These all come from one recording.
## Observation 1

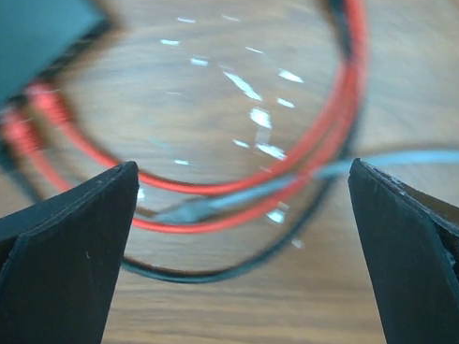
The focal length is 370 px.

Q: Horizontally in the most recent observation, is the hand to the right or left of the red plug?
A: right
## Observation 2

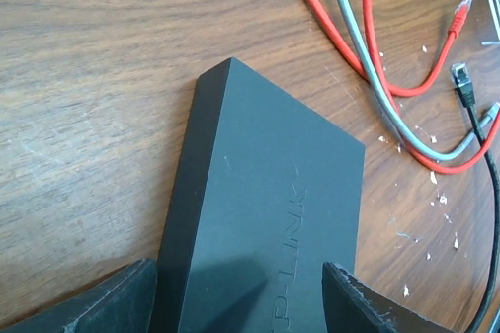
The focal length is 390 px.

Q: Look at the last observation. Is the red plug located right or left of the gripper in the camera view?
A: right
